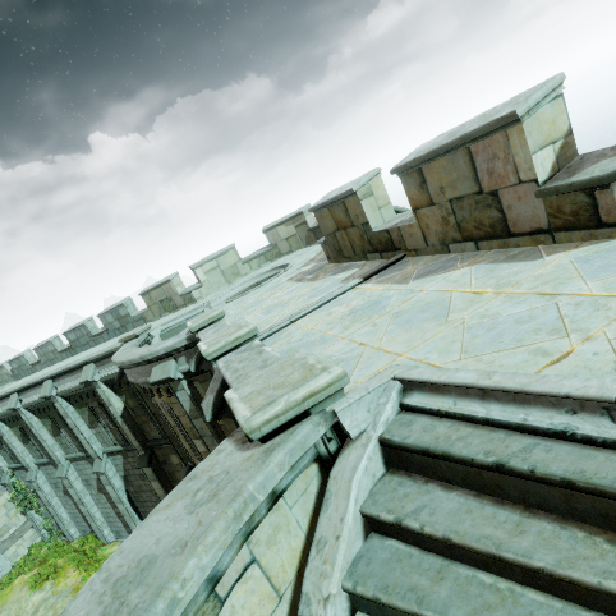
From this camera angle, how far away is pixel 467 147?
5228 mm

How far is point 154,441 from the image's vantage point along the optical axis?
1688cm

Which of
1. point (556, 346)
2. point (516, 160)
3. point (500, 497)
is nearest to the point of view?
point (500, 497)

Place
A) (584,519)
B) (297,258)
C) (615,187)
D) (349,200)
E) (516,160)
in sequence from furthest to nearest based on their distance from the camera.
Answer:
1. (297,258)
2. (349,200)
3. (516,160)
4. (615,187)
5. (584,519)

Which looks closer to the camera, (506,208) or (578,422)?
(578,422)

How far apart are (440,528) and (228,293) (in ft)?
46.1

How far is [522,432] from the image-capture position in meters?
2.49

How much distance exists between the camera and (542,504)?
7.49 ft

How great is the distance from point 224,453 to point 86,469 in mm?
21765

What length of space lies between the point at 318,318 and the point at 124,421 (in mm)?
13942

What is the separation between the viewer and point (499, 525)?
2.32 meters

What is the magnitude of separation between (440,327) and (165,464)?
1682cm

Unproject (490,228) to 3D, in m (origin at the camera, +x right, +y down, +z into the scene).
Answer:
(2.27, -0.97, 5.50)

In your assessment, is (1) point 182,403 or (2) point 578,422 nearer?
(2) point 578,422

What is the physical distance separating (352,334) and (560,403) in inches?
110

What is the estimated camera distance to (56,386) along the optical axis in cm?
1809

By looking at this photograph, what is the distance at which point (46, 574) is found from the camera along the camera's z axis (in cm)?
2018

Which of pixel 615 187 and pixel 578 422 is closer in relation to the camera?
pixel 578 422

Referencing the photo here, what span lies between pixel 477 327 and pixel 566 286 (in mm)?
798

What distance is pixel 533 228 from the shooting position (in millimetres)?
4938

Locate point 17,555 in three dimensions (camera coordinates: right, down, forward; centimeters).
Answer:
(-1866, 1586, 2333)

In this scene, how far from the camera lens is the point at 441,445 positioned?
269 centimetres

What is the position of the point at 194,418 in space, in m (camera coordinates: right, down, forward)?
(-3.06, 3.00, 10.55)
